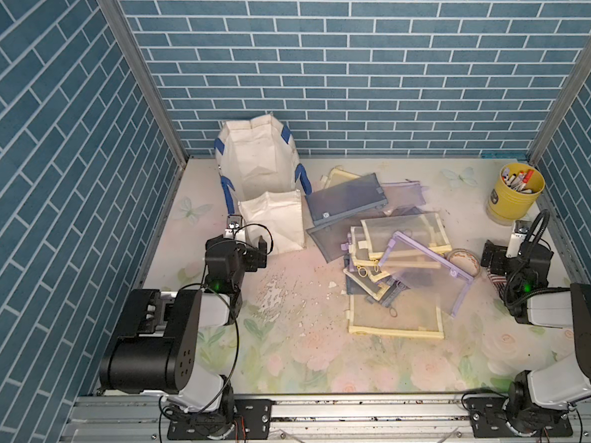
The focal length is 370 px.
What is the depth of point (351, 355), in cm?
84.1
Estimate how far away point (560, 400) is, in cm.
59.5
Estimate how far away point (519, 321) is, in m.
0.722
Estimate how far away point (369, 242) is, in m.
0.948
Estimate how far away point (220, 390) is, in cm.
64.6
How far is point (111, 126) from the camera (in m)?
0.896
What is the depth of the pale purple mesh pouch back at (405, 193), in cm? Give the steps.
Edge pixels: (384, 195), (426, 191)
True span ≈ 13.2 cm
Span in pixels = √((426 − 384)² + (195 − 191)²) = 42 px
Depth = focal length × true span ÷ span in pixels = 370 × 13.2 ÷ 42 = 116.3 cm
